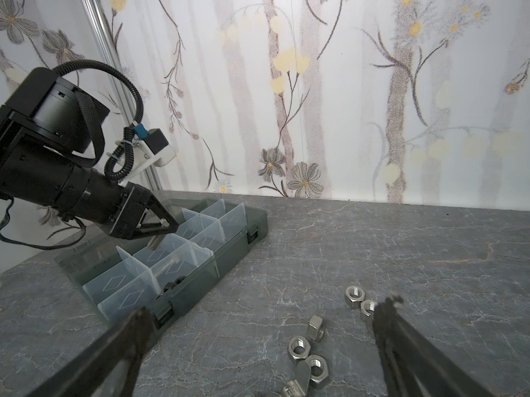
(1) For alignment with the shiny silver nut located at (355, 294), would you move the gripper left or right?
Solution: Horizontally, the shiny silver nut located at (355, 294) is offset from the gripper to the right.
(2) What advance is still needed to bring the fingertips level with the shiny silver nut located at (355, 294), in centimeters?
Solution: Counting only the direction the gripper points, the shiny silver nut located at (355, 294) is ahead of the jaw tips by 15.8 centimeters.
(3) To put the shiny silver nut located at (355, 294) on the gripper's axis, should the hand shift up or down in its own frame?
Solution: In the gripper frame, pointing straight at the shiny silver nut located at (355, 294) requires the gripper to move down.
